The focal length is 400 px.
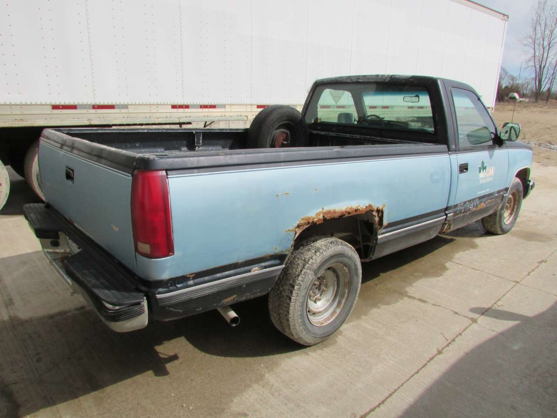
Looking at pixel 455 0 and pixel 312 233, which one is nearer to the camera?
pixel 312 233

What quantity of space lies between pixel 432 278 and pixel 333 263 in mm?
1781

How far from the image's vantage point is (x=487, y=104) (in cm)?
1320

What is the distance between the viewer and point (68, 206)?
270 cm

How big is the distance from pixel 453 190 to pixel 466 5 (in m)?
9.85

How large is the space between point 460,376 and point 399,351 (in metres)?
0.42

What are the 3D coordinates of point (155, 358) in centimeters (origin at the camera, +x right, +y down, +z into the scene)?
(-85, 103, 275)

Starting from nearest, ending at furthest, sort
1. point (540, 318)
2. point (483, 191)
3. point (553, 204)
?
point (540, 318) < point (483, 191) < point (553, 204)

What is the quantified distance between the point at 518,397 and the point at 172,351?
227 centimetres

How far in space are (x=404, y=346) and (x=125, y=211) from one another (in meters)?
2.18

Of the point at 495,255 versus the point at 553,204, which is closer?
the point at 495,255

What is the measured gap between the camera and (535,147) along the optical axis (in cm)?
1541

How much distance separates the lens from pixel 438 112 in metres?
3.66

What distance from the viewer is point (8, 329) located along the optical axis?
2990 mm

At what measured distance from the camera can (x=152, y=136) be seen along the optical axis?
3.75m

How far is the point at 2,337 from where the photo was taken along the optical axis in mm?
2885

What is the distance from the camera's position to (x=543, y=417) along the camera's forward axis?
233 cm

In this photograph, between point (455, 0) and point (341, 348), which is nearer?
point (341, 348)

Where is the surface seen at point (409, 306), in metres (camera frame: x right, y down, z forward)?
(1.15, 0.86, 3.50)

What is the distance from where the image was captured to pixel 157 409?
2287 millimetres

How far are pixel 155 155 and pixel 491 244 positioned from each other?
4659mm

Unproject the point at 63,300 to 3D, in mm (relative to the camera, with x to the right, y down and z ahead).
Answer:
(-1844, 781, 3422)

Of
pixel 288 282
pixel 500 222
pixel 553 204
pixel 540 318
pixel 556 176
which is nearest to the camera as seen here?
pixel 288 282
